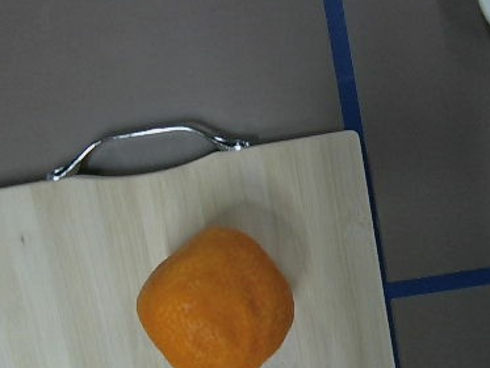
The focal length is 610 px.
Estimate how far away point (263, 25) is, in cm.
32.8
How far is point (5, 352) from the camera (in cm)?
36.3
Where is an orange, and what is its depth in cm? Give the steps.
Pixel: (214, 304)
Opposite edges: (163, 353), (274, 264)
Apparent size = sqrt((274 - 163)^2 + (353 - 264)^2) = 142 px
True size: about 6.6 cm
Distance from the camera = focal length * true size / apparent size = 610 * 6.6 / 142 = 28.4 cm
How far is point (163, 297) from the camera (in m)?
0.276
